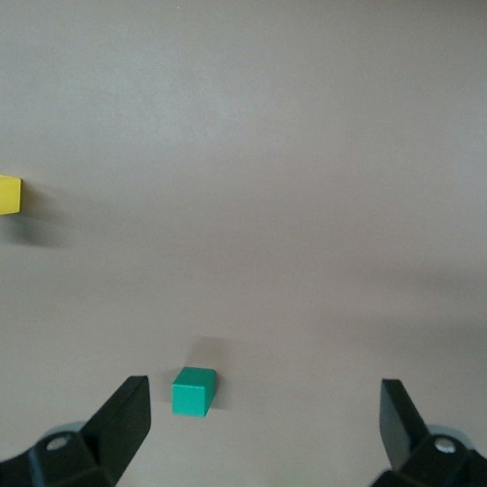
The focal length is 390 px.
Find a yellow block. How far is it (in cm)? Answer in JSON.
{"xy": [7, 185], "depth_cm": 53.2}
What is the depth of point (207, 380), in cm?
57.5
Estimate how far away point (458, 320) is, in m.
0.566
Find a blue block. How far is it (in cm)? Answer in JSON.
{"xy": [193, 388], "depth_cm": 55.6}
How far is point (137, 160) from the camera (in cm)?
54.4
